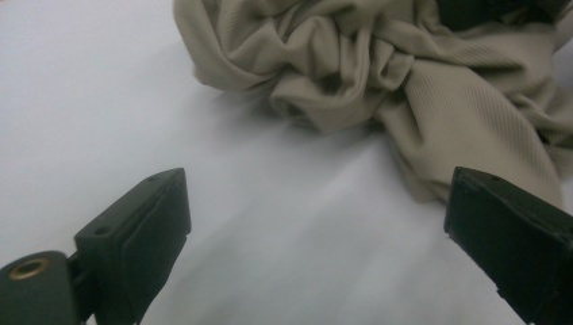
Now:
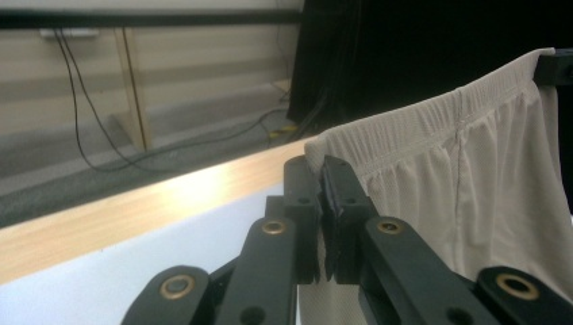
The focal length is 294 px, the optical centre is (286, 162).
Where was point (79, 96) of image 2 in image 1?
out of view
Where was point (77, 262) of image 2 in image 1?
out of view
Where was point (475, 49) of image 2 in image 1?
out of view
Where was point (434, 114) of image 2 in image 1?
out of view
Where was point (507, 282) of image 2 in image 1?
on the gripper
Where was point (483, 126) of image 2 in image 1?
out of view
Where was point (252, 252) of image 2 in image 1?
on the gripper
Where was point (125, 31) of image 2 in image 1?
out of view
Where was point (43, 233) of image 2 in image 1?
out of view
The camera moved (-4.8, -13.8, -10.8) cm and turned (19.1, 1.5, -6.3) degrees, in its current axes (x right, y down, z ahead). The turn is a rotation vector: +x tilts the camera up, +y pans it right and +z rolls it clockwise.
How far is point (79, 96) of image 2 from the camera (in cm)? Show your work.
Match in image 1: out of view, so can't triangulate
Estimated depth ≈ 117.3 cm
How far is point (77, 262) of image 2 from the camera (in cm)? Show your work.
Match in image 1: out of view, so can't triangulate
Estimated depth ≈ 29.6 cm
